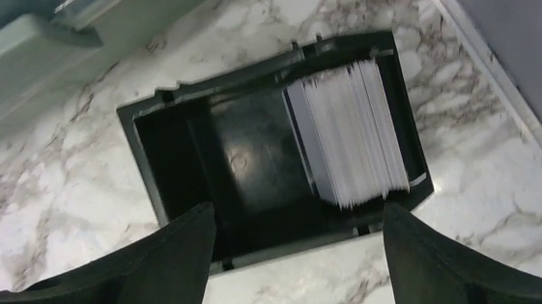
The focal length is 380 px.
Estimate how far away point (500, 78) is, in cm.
32.7
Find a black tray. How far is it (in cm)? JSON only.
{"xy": [213, 141], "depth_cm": 30.4}
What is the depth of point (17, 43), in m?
0.165
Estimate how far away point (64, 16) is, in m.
0.179
